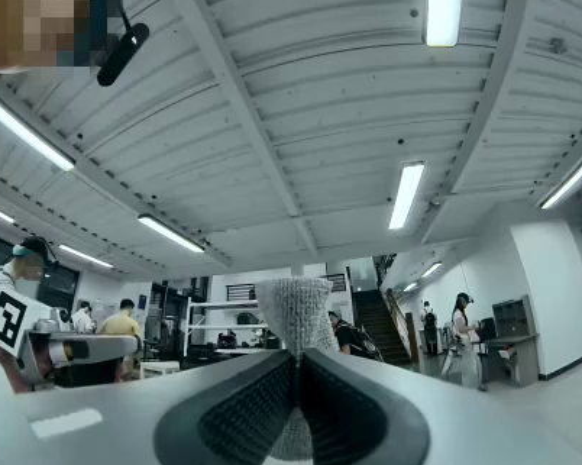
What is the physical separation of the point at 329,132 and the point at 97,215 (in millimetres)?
3661

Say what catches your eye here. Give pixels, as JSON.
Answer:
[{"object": "cloth", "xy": [294, 309]}]

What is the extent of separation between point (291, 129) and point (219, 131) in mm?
674

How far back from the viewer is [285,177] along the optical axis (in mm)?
2437

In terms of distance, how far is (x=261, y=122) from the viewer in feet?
5.977

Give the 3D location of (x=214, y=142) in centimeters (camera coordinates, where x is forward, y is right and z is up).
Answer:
(203.8, -75.0, 88.7)

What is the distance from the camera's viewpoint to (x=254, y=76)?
1.475 m

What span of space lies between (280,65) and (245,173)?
125.0 centimetres

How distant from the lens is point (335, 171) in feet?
8.061

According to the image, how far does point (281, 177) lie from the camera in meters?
2.262

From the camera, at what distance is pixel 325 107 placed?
1741 millimetres

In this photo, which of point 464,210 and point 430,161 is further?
point 464,210

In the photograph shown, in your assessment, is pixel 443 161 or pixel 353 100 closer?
pixel 353 100

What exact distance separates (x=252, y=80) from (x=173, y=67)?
0.619 meters

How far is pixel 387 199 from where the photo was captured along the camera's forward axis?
2.950 metres

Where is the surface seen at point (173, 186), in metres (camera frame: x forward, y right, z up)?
(2.549, -1.471, 0.586)

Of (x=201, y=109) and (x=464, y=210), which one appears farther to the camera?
(x=464, y=210)

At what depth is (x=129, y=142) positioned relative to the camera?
6.163 ft
